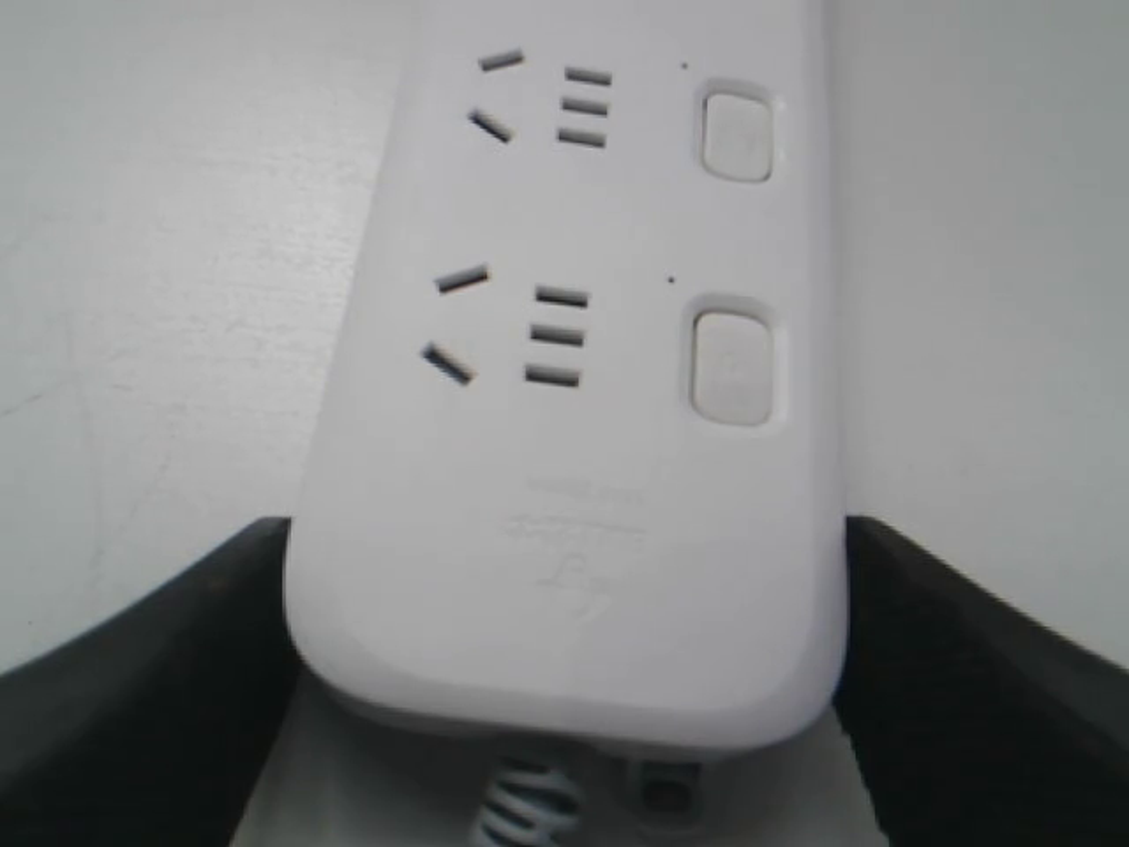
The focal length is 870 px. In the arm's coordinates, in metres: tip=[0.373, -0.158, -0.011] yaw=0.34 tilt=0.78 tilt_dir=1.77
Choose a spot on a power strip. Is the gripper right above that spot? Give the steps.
Power strip: pixel (565, 443)
Spot straight below the gripper: (573, 615)
Offset right in the picture ≈ -0.003 m
Offset up in the picture ≈ 0.018 m
Picture right, in the arm's axes = (cos(yaw), sin(yaw)) = (cos(0.34), sin(0.34)) = (0.943, 0.333)
Picture up, in the arm's axes = (-sin(yaw), cos(yaw)) = (-0.333, 0.943)
Move = offset right × picture right + offset up × picture up = -0.003 × (0.943, 0.333) + 0.018 × (-0.333, 0.943) = (-0.009, 0.016) m
New position = tip + move = (0.373, -0.158) + (-0.009, 0.016) = (0.364, -0.142) m
Length of the move = √((-0.009)² + 0.016²) = 0.018 m
Lined up (within 0.02 m)? 0.018 < 0.02, so yes
